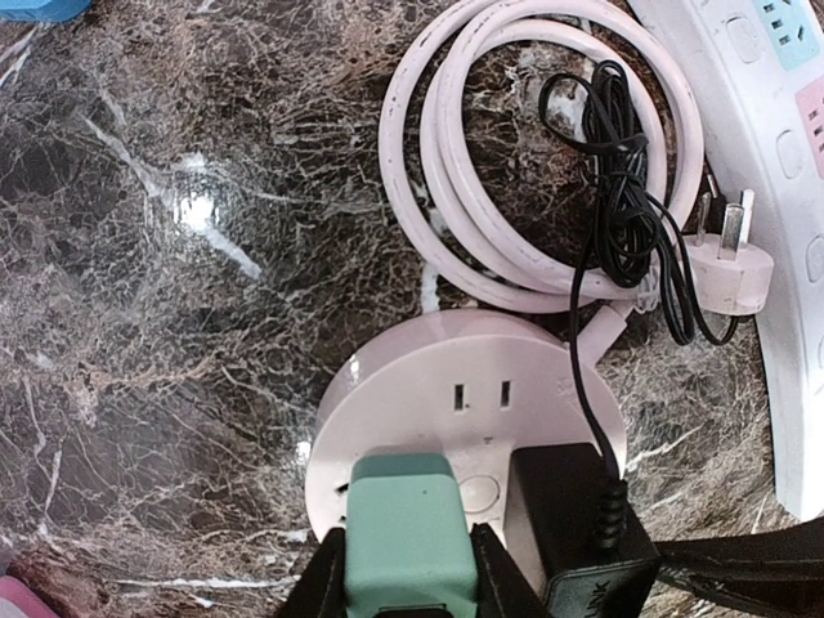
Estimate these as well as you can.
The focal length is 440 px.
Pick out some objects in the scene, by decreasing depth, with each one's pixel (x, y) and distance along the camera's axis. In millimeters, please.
1. pink plastic object: [474, 388]; 112 mm
2. black power adapter: [555, 509]; 89 mm

